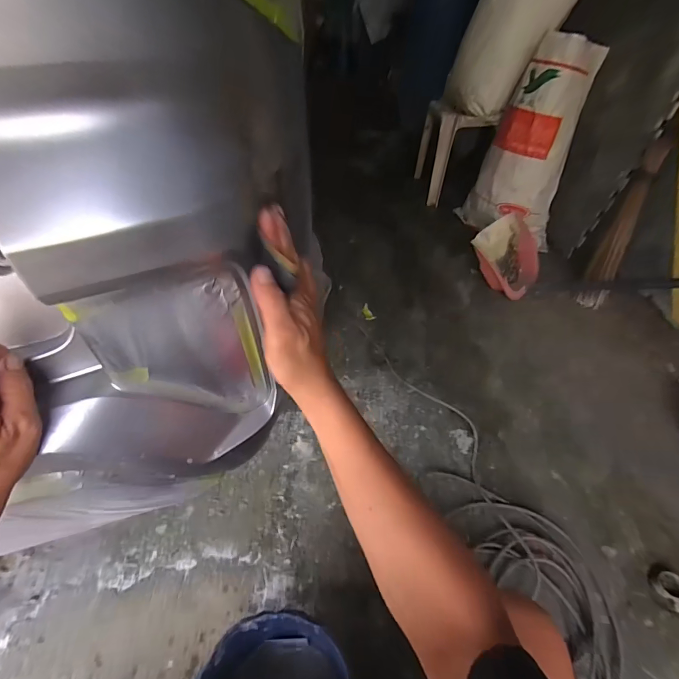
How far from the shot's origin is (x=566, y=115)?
137.7 cm

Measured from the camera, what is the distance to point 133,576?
80.1cm

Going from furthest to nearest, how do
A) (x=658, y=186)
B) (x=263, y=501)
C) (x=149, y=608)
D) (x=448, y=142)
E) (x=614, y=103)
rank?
(x=448, y=142)
(x=614, y=103)
(x=658, y=186)
(x=263, y=501)
(x=149, y=608)

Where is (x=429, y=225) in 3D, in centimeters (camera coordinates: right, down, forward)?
(46.9, -59.4, 199.6)

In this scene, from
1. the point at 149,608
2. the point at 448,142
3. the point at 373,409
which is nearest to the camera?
the point at 149,608

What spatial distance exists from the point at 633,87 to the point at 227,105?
5.086 feet

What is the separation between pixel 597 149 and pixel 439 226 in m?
0.771

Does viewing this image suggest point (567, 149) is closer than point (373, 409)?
No

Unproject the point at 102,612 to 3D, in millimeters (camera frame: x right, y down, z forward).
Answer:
(-467, 538, 756)

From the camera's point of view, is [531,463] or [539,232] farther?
[539,232]

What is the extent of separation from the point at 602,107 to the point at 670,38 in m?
0.268

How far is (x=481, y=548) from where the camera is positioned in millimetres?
817

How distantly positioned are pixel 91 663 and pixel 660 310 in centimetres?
174.9

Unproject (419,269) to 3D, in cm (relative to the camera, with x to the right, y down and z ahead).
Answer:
(31.0, -27.3, 149.2)

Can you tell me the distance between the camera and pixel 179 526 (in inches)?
34.44

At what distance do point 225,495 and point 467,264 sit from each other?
4.018ft

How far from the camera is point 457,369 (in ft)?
3.986

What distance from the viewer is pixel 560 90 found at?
1324 mm

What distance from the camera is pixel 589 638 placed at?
27.37 inches

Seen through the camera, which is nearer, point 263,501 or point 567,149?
point 263,501

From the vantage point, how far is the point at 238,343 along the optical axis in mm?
395

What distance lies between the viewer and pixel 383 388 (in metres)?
1.117

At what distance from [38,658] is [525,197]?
1.924 m
